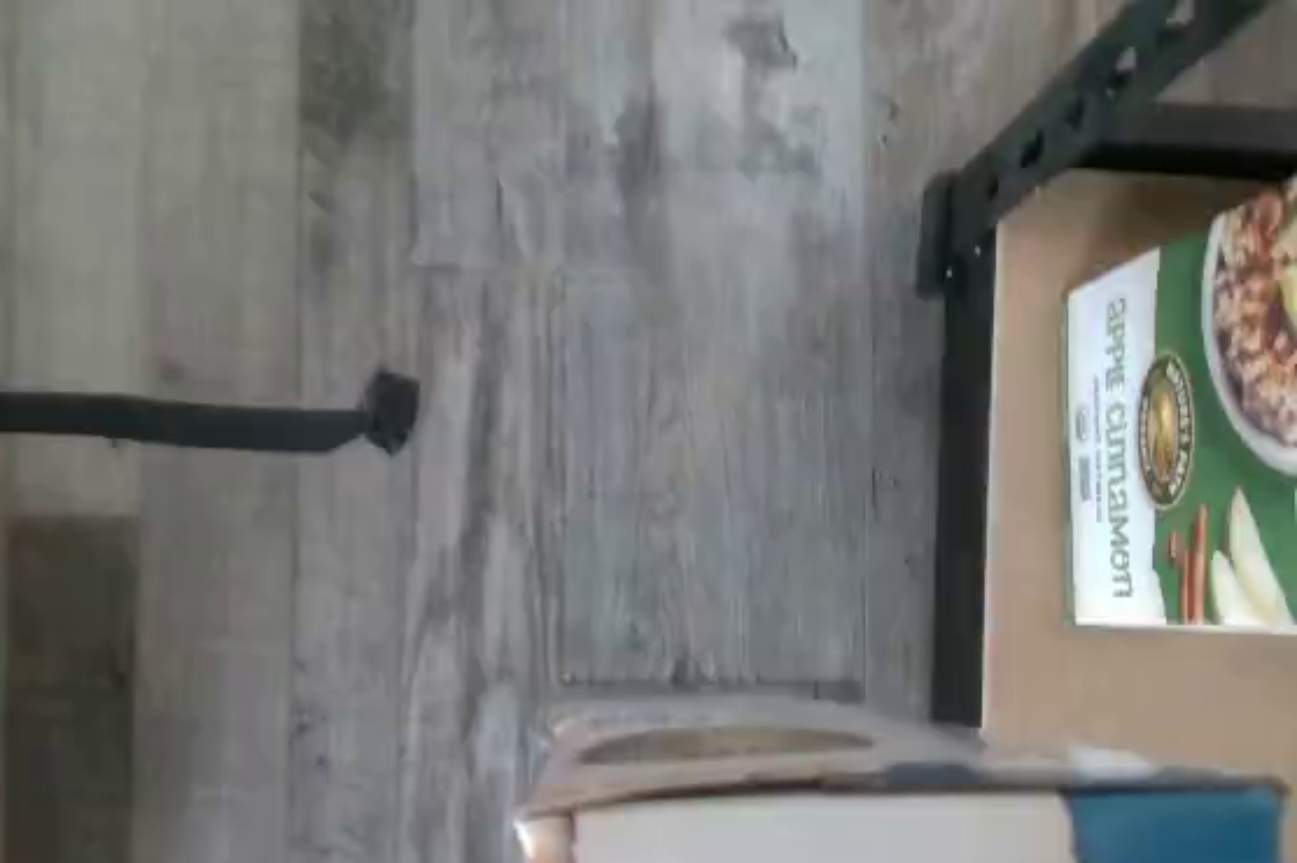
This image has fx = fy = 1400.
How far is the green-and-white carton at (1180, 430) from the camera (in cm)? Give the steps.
True span ≈ 12.0 cm
Opposite edges: (1180, 241), (1180, 623)
Apparent span = 623 - 241 = 382 px
Depth = focal length · true span / apparent span = 1400 · 12.0 / 382 = 44.0 cm
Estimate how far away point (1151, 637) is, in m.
0.536
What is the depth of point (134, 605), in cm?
60.6
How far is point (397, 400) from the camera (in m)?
0.611
